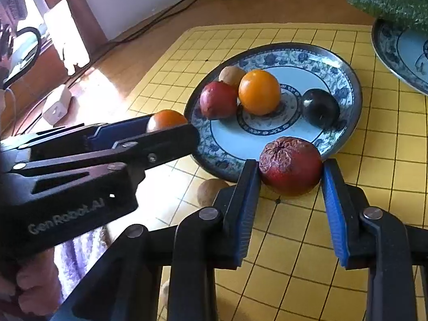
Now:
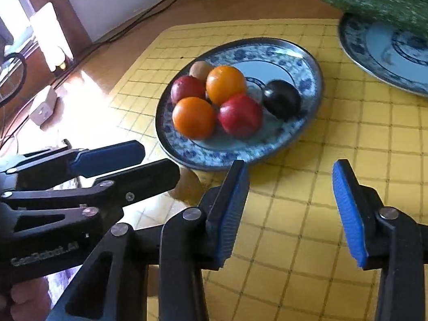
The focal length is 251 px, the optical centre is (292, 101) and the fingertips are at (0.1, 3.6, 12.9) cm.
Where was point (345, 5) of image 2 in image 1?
[378, 11]
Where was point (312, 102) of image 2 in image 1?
[350, 112]
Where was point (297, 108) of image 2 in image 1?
[336, 118]
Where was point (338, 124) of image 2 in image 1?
[376, 135]
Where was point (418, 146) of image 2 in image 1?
out of view
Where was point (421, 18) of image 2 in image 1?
out of view
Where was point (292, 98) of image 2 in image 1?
[332, 108]
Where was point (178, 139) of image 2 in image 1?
[208, 148]
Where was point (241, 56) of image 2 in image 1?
[272, 61]
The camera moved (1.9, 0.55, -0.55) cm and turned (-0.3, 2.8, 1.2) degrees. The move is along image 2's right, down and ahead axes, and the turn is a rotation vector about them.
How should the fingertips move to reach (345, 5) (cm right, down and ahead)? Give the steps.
Same point in image 1: (378, 11)
Lens distortion: too large to triangulate
Depth by eye ≈ 23.3 cm
Right of the camera ≈ 5.2 cm
Down from the camera ≈ -9.6 cm
Offset = (right, down, depth) − fingertips = (5.2, -9.6, 23.3) − (0.1, 3.6, 12.9) = (5.1, -13.2, 10.4) cm
Would the fingertips close on that exact spot? no
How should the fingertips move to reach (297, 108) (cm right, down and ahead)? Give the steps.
Same point in image 1: (336, 118)
Lens distortion: small
Corrected for the turn = (336, 118) rotated by (0.3, -2.8, -1.2) degrees = (324, 116)
Disparity in x = 324 − 297 = 27 px
Pixels from centre = 324 − 292 = 32 px
Depth = (focal length × move right − pixels from centre × move ahead) / disparity = (251 × 1.9 − 32 × (-0.55)) / 27 = (476.9 − (-17.6)) / 27 = 494.5 / 27 = 18.3 cm
Right of the camera = (x − centre x) × depth / focal length = (297 − 292) × 18.3 / 251 = 0.4 cm
Down from the camera = (y − centre y) × depth / focal length = (108 − 101) × 18.3 / 251 = 0.5 cm
Offset = (right, down, depth) − fingertips = (0.4, 0.5, 18.3) − (0.1, 3.6, 12.9) = (0.3, -3.1, 5.4) cm
Would the fingertips close on that exact spot? no
